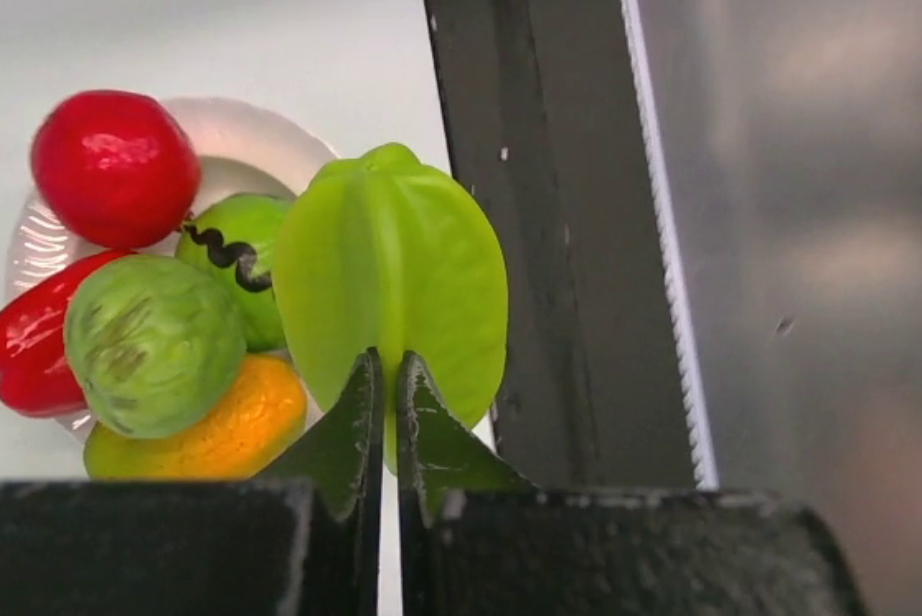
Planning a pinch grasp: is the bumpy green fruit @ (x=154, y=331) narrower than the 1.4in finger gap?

No

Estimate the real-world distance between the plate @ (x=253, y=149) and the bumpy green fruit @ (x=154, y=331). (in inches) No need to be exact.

Around 6in

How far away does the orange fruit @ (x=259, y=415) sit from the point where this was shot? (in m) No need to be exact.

Around 0.29m

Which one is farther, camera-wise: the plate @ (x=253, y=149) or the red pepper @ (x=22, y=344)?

The plate

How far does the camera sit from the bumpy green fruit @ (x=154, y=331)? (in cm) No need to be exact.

Around 23cm

